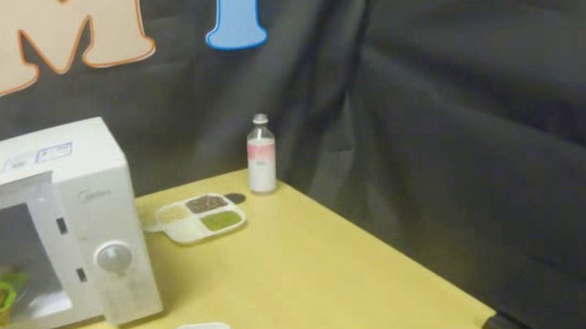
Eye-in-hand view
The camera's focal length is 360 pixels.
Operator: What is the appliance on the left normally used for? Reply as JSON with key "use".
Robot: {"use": "heating food"}
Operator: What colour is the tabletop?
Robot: The tabletop is yellow.
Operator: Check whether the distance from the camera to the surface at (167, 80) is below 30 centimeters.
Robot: No
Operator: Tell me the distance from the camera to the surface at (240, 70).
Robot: 79.7 centimeters
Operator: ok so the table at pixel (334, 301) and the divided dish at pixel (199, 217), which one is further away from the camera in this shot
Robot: The divided dish
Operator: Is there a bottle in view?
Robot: Yes, there is.
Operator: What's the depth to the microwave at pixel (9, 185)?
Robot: 26.5 centimeters
